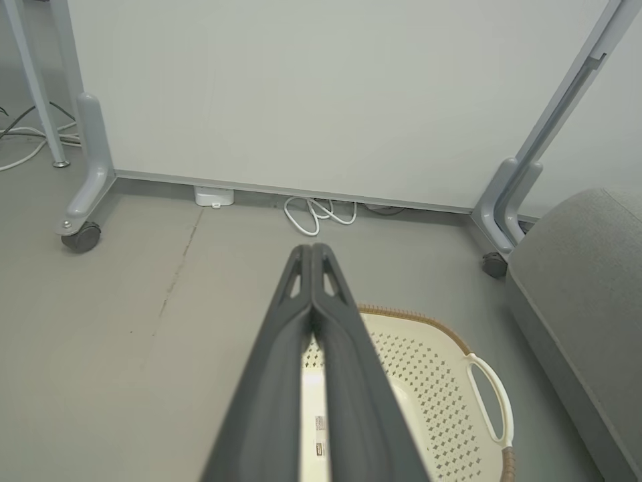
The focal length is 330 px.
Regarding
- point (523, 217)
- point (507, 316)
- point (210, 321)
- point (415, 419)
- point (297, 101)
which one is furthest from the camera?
point (523, 217)

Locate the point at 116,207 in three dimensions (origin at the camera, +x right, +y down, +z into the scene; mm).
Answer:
(-470, -76, 739)

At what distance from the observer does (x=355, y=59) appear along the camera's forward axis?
0.611 meters

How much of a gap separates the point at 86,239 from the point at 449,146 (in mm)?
800

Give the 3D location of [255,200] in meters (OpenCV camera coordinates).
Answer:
(-0.173, -0.107, 0.860)

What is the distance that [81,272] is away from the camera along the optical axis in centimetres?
59.7

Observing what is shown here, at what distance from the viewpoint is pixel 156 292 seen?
59.8 cm

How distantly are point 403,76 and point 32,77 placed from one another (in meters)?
0.804

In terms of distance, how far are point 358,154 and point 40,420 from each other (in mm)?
716

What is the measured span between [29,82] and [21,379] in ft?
2.093

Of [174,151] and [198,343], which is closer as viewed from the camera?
[198,343]

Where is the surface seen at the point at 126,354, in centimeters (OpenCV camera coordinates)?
(-30.3, 17.7, 50.7)

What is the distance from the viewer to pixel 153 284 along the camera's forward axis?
60.9 cm

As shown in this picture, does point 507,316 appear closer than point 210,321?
No

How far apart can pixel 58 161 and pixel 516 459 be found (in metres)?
1.158

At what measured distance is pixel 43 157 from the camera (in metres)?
0.824

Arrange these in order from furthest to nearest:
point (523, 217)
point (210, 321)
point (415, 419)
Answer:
point (523, 217) → point (210, 321) → point (415, 419)

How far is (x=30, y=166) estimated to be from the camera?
0.789 m

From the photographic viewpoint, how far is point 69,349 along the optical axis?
0.495 metres

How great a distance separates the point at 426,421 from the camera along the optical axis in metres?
0.494

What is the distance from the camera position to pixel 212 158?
2.368 ft

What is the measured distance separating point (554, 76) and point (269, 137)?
622mm

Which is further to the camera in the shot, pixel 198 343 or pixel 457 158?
pixel 457 158
